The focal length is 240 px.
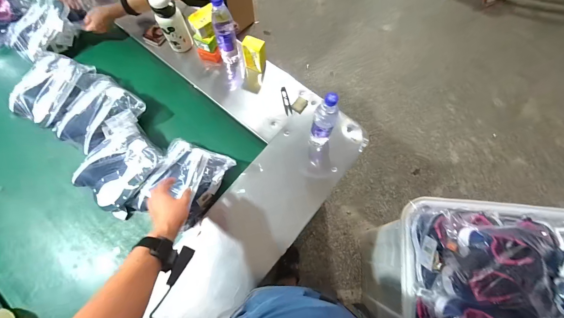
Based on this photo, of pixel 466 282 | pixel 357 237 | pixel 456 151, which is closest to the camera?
pixel 466 282

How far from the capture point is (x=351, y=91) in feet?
5.406

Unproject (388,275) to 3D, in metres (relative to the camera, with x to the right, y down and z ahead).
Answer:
(0.401, 0.439, 0.909)

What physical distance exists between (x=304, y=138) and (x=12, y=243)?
35.22 inches

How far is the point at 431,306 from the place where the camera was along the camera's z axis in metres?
0.601

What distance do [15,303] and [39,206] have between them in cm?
25.1

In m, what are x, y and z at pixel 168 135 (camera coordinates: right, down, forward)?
(-0.378, -0.079, 0.803)

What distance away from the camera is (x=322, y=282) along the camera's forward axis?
1262 mm

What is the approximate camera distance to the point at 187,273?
2.078ft

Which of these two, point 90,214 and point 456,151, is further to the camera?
point 456,151

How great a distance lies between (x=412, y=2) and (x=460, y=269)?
2.014 m

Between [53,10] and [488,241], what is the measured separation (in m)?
1.464

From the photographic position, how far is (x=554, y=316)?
53.9 cm

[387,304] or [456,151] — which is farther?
[456,151]

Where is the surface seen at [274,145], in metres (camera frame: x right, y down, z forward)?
(-0.023, -0.044, 0.768)

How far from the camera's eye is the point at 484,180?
1.487 m

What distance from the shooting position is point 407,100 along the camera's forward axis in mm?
1650

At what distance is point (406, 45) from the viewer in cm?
196.8

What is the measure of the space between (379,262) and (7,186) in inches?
51.44

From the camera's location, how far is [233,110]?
82.0 centimetres

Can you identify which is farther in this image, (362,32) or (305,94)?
(362,32)

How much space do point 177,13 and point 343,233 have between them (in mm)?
1264

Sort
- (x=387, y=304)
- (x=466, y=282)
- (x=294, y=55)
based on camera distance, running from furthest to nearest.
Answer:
1. (x=294, y=55)
2. (x=387, y=304)
3. (x=466, y=282)
